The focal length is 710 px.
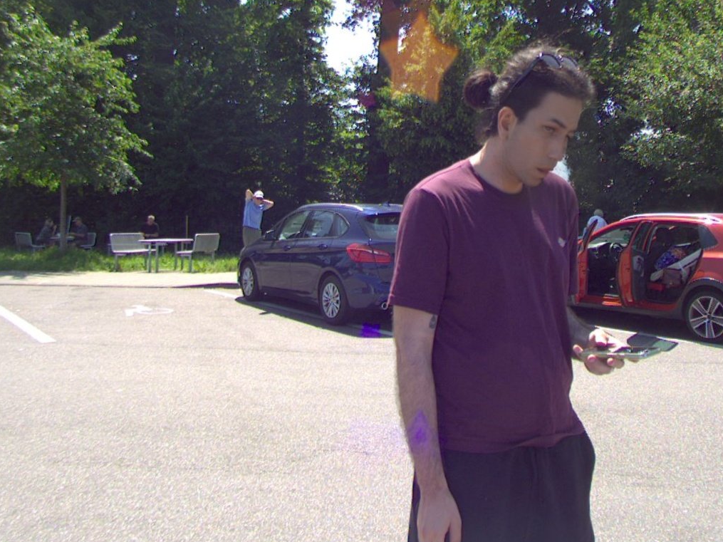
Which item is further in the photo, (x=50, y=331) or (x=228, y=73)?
(x=228, y=73)

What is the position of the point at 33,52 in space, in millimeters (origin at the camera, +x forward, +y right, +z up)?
(17518, -8305, 5345)

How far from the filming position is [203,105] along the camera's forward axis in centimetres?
2552

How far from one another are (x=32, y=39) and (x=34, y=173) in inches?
138

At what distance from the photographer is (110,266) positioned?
17468 mm

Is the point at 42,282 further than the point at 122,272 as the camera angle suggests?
No

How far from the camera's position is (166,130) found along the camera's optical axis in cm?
2614

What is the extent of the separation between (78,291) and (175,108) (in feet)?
49.7

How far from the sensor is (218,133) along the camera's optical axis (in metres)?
30.4

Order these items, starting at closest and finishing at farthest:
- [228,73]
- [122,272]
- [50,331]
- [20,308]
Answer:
[50,331], [20,308], [122,272], [228,73]

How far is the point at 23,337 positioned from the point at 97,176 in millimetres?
11802

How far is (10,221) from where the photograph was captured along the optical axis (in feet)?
99.7

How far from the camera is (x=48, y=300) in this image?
37.1 ft

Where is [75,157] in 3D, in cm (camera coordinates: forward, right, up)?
(1770, -724, 280)

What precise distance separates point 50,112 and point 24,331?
12.5 metres

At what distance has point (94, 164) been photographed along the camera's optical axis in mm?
18028

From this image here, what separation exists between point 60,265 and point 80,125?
3.60 m

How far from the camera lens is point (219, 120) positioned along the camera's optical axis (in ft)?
92.3

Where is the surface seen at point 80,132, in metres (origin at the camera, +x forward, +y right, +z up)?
(17.30, -6.95, 3.31)

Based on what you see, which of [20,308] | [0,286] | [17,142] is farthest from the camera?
[17,142]

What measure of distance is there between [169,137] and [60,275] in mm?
12744

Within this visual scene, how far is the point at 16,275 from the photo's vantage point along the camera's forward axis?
15.2m

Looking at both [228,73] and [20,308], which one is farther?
[228,73]
